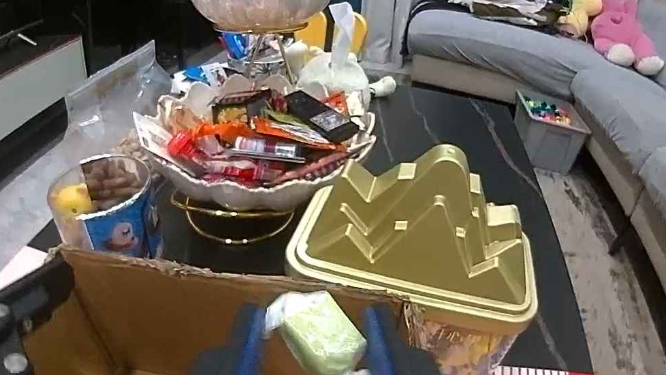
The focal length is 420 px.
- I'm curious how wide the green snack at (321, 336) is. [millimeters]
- 20mm
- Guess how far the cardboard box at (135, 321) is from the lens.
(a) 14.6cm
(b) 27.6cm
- (b)
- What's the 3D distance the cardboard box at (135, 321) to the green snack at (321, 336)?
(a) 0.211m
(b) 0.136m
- (a)
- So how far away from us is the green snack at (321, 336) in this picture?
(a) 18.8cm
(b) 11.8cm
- (b)
